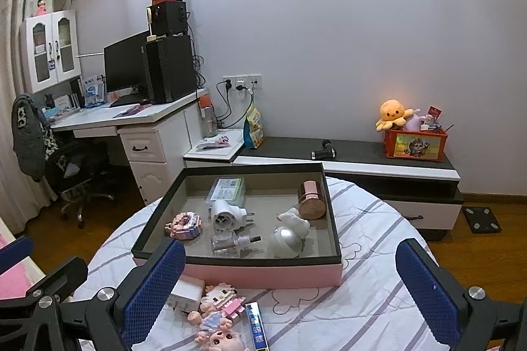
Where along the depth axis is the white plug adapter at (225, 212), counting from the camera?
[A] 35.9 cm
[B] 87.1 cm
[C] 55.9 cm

A

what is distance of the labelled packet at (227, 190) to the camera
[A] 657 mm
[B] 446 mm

B

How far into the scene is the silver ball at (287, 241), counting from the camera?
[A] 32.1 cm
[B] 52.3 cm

A

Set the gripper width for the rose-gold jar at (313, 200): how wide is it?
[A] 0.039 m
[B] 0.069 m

A

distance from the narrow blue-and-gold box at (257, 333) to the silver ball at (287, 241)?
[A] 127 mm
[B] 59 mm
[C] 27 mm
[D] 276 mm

A

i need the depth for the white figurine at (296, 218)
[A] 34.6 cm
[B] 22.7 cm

A

